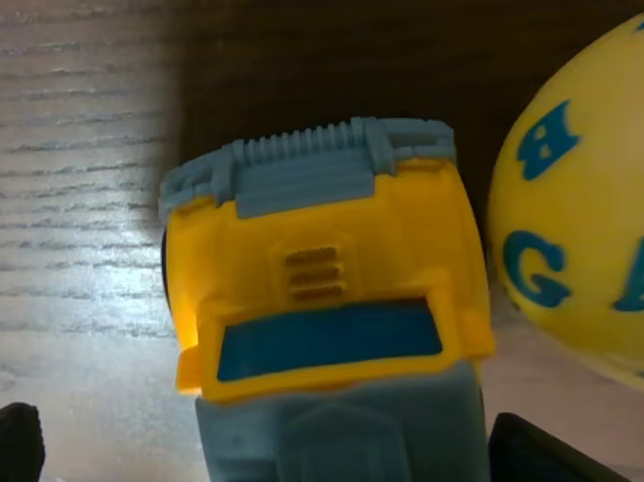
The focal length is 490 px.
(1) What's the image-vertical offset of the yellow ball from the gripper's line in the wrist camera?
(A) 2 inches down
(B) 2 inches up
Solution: B
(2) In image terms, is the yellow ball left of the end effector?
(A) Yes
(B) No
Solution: B
